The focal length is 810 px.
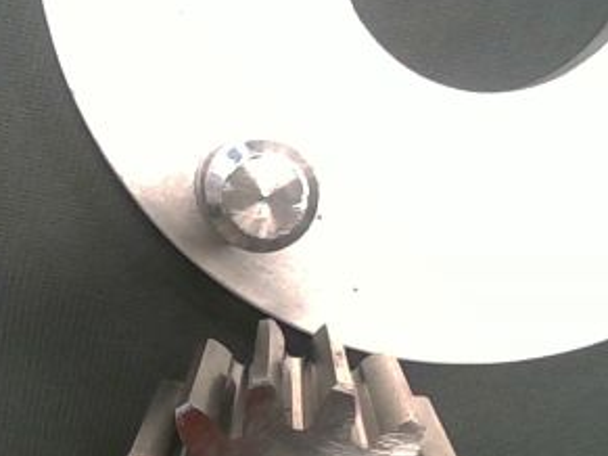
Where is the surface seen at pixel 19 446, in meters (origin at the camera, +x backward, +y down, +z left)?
(-0.139, 0.040, 0.052)

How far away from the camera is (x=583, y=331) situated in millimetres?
145

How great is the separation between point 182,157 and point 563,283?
68mm

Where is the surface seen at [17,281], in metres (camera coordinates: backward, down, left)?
(-0.138, 0.009, 0.051)

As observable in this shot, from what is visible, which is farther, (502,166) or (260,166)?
(502,166)

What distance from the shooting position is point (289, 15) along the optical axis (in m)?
0.134

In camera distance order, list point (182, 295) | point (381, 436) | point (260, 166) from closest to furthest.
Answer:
point (381, 436)
point (260, 166)
point (182, 295)

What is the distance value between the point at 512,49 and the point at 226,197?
2.24 inches

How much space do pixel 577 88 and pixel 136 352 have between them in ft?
0.282

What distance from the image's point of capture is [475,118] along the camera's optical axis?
0.456 feet

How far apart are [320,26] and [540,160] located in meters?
0.042

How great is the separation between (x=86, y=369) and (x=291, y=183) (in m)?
0.055

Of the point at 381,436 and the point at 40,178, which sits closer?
the point at 381,436

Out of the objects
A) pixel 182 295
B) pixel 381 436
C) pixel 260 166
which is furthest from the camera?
pixel 182 295

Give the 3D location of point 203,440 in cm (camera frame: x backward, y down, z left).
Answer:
(-8.1, 2.2, 1.0)

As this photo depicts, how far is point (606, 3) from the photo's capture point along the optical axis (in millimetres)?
145

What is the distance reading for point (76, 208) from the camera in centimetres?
13.8

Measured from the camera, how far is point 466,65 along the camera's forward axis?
0.469 ft

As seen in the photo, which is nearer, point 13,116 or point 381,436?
point 381,436

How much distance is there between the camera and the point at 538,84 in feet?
0.468

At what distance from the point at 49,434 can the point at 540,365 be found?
0.294 ft

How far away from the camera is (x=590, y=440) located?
0.497 feet

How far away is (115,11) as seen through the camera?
0.130 m
